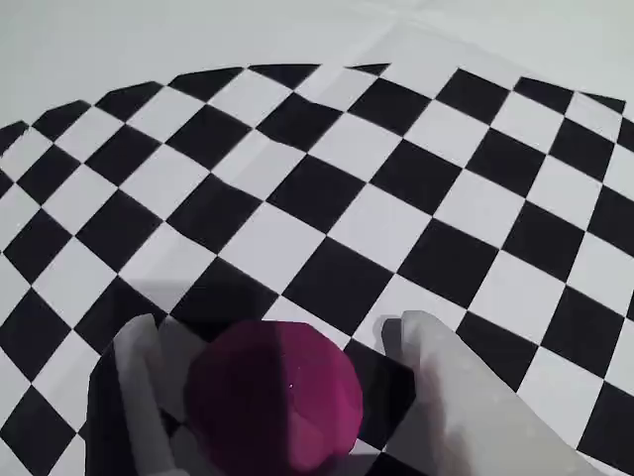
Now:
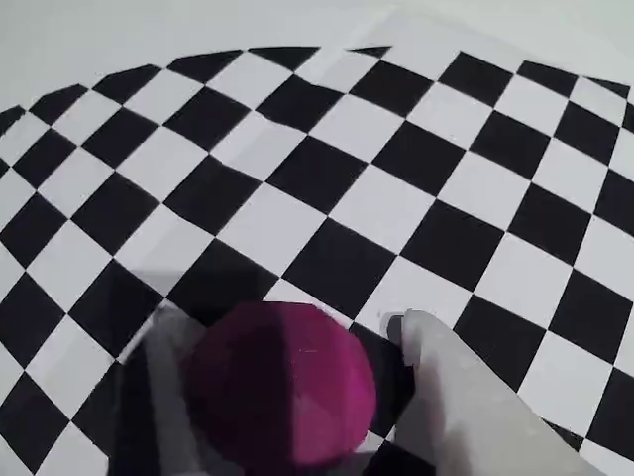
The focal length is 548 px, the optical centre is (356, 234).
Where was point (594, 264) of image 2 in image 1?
[588, 280]
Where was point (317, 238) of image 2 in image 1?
[316, 257]
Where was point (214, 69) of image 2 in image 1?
[215, 87]
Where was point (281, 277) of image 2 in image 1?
[281, 294]
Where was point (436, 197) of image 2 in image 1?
[432, 216]
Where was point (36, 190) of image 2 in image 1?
[40, 207]
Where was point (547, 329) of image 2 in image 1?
[539, 345]
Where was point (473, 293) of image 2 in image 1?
[467, 309]
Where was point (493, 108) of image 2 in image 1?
[489, 126]
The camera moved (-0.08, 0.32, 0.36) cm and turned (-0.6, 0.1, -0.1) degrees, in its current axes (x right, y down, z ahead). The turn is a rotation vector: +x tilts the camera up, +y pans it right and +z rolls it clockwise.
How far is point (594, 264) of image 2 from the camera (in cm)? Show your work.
Same point in image 1: (588, 280)
Lens distortion: too large to triangulate
Depth by eye ≈ 12.9 cm
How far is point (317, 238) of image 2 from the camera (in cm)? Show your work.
Same point in image 1: (316, 257)
Lens distortion: small
Corrected for the turn = (316, 257) rotated by (0.6, -0.1, 0.1) degrees = (315, 251)
Disparity in y = 251 - 238 = 13 px
Pixels from centre = 251 - 234 = 17 px
Depth = (focal length * move down - pixels from centre * move ahead) / disparity = (548 * 0.32 - 17 * 0.36) / 13 = (175.36 - 6.12) / 13 = 169.24 / 13 = 13.0 cm
